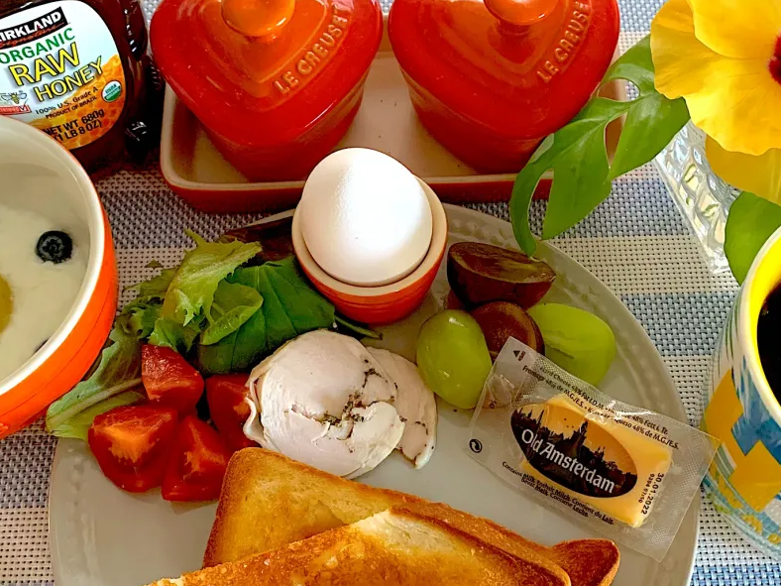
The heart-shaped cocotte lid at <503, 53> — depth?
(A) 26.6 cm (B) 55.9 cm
(B)
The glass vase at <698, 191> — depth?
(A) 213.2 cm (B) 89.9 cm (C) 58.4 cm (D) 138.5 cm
(C)
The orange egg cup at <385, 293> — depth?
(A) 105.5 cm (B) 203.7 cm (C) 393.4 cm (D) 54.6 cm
(D)
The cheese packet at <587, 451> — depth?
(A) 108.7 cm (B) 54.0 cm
(B)
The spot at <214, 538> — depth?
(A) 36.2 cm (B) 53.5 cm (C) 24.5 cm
(B)
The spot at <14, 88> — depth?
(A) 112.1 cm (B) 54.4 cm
(B)
